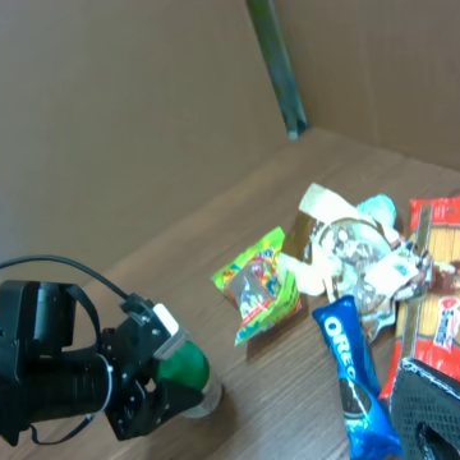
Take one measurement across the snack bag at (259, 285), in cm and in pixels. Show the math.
Actual size: about 9.4 cm
Edge pixels: (228, 297), (290, 274)
Size in pixels = sqrt((290 - 228)^2 + (297 - 274)^2) = 66 px
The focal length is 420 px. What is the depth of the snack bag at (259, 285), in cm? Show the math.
Depth = focal length * actual size / size in pixels = 420 * 9.4 / 66 = 59.8 cm
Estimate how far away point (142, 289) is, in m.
0.762
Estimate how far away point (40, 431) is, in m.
0.620
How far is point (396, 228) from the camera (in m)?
0.617
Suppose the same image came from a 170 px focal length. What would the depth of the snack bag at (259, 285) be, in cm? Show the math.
Depth = focal length * actual size / size in pixels = 170 * 9.4 / 66 = 24.2 cm
